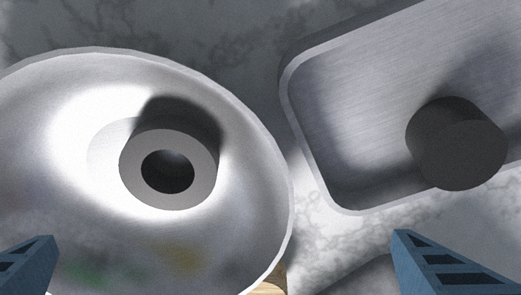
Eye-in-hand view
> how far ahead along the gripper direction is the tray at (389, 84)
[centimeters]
15.2 cm.
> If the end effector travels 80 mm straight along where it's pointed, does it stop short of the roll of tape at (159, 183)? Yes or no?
Yes.
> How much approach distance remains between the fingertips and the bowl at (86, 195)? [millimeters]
150 mm.
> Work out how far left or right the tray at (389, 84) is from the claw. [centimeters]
Right by 8.4 cm.
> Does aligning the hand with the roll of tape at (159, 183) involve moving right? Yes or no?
No.
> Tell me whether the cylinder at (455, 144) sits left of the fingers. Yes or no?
No.
